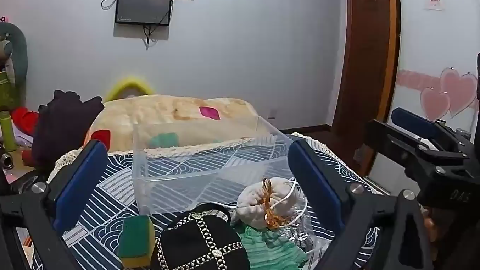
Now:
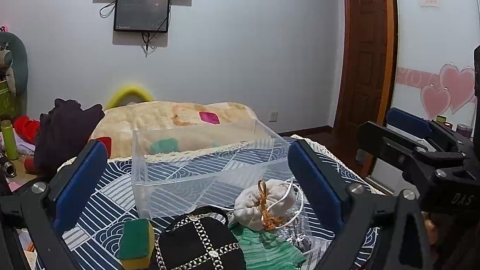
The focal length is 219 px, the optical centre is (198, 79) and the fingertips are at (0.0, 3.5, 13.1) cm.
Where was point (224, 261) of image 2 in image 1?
[228, 260]
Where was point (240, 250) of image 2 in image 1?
[244, 249]
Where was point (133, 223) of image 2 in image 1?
[133, 220]
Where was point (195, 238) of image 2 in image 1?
[198, 236]
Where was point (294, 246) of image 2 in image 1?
[296, 246]
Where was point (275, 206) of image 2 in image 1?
[279, 204]
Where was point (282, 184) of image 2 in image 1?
[286, 182]
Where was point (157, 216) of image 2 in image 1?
[157, 212]
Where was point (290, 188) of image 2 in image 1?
[294, 186]
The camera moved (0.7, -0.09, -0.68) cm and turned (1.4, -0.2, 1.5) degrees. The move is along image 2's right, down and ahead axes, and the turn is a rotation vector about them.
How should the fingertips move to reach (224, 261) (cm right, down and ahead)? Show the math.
In image 1: (228, 260)
Lens distortion: too large to triangulate
Estimated depth ≈ 14.5 cm
Right of the camera ≈ 2.4 cm
Down from the camera ≈ 16.3 cm
From the fingertips = (right, down, depth) - fingertips = (2.4, 16.3, 14.5) - (0.0, 3.5, 13.1) = (2.4, 12.8, 1.4) cm
If I closed now, would that point be between the fingertips? no
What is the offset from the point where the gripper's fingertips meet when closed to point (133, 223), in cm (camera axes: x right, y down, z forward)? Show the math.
In image 1: (133, 220)
Lens distortion: too large to triangulate
Estimated depth ≈ 22.3 cm
Right of the camera ≈ -8.2 cm
Down from the camera ≈ 18.1 cm
From the fingertips = (right, down, depth) - fingertips = (-8.2, 18.1, 22.3) - (0.0, 3.5, 13.1) = (-8.2, 14.6, 9.2) cm
If I closed now, would that point be between the fingertips? no
